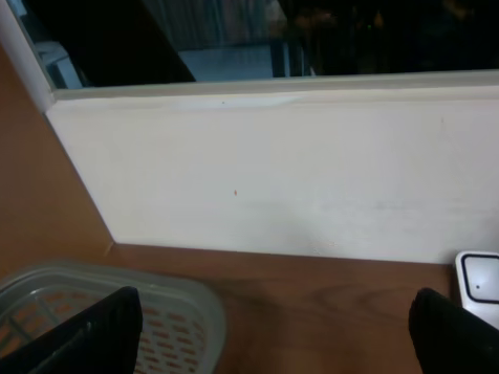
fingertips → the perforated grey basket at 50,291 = 44 centimetres.
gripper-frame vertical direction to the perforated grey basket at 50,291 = Down.
